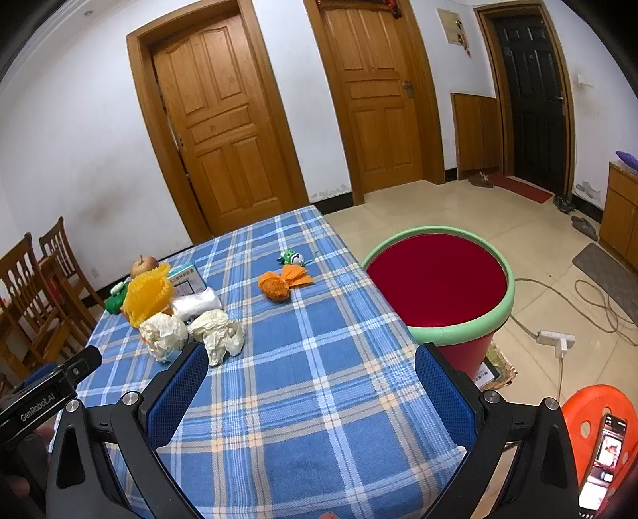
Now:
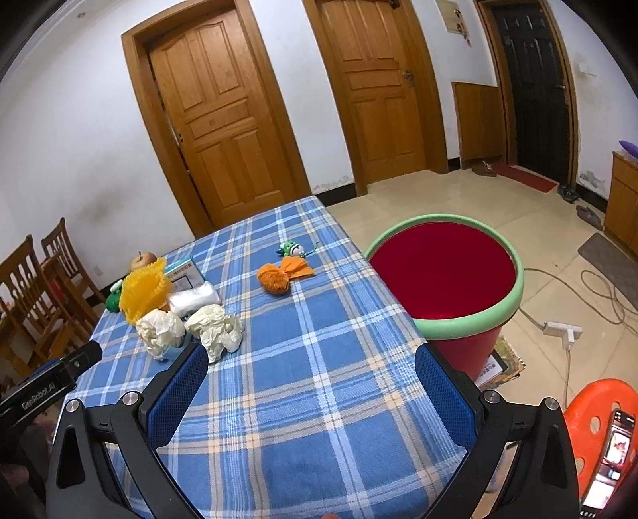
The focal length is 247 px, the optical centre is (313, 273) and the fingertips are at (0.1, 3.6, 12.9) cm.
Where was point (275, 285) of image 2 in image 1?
[276, 292]
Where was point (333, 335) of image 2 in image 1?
[332, 341]
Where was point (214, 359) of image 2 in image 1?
[217, 362]
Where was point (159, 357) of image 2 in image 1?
[162, 360]
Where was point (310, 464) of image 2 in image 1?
[310, 461]
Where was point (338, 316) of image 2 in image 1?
[336, 323]
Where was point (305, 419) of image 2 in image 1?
[305, 419]
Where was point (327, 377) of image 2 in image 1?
[326, 380]
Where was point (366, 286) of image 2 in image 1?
[363, 294]
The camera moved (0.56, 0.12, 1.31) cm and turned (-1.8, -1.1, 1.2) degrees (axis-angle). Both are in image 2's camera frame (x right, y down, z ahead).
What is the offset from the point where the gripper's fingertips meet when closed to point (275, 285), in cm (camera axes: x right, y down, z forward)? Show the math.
Same point in image 1: (276, 292)
Lens distortion: small
Corrected for the turn = (276, 292) rotated by (1.8, 1.1, -1.2) degrees = (281, 285)
Parallax in x = 281 - 275 = 6 px, too small to triangulate
Depth ~ 28.3 cm
Right of the camera = (x - centre x) * depth / focal length = (275 - 313) * 28.3 / 247 = -4.4 cm
Down from the camera = (y - centre y) * depth / focal length = (285 - 273) * 28.3 / 247 = 1.4 cm
From the fingertips = (right, down, depth) - fingertips = (-4.4, 1.4, 28.3) - (0.1, 3.6, 12.9) = (-4.5, -2.2, 15.4) cm
If I closed now, would that point be between the fingertips? no
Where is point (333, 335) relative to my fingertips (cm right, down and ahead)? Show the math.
Same point in image 1: (332, 341)
Lens distortion: small
Corrected for the turn = (332, 341) rotated by (1.8, 1.1, -1.2) degrees = (338, 332)
Parallax in x = 338 - 333 = 5 px, too small to triangulate
Depth ~ 22.5 cm
Right of the camera ~ 1.9 cm
Down from the camera ~ 5.8 cm
From the fingertips = (right, down, depth) - fingertips = (1.9, 5.8, 22.5) - (0.1, 3.6, 12.9) = (1.8, 2.2, 9.6) cm
If I closed now, would that point be between the fingertips? no
